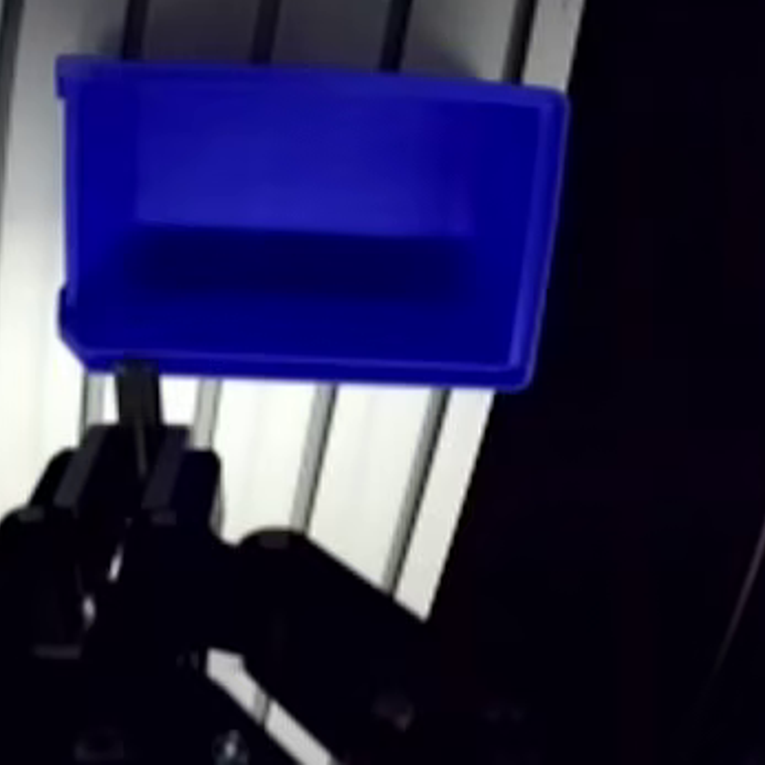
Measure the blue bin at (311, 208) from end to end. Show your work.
Real span ≈ 17.0 cm
Edges: (66, 212), (553, 236)
Apparent span = √((553 − 66)² + (236 − 212)²) = 488 px
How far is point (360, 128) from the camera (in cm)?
32.0
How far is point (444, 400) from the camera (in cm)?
37.4
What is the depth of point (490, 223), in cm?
31.3
